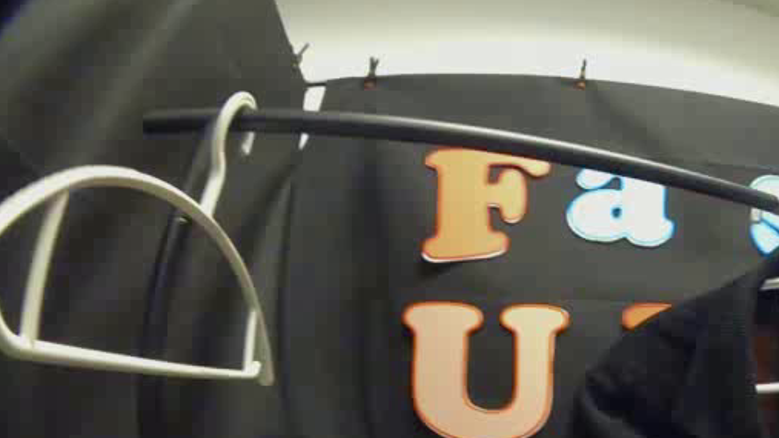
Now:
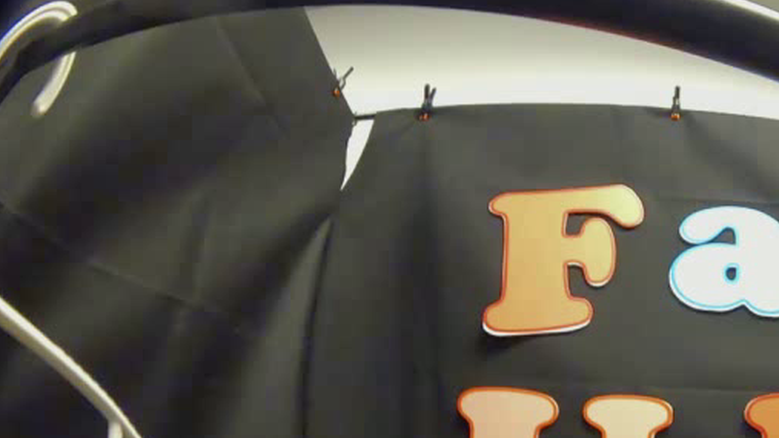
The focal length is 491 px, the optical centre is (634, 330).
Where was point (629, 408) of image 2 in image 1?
[535, 314]
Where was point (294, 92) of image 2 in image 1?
[260, 65]
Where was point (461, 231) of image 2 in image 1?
[402, 180]
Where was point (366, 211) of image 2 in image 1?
[323, 164]
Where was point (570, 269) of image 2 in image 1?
[491, 210]
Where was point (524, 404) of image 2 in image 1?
[456, 315]
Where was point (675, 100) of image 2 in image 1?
[582, 71]
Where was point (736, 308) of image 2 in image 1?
[619, 239]
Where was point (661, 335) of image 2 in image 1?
[560, 260]
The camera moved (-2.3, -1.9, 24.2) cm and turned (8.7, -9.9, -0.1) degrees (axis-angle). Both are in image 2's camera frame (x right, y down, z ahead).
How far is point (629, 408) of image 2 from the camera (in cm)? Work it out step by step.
In image 1: (535, 314)
Lens distortion: too large to triangulate
Depth ~ 70.6 cm
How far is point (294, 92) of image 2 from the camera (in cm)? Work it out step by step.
In image 1: (260, 65)
Lens distortion: too large to triangulate
Depth ~ 65.2 cm
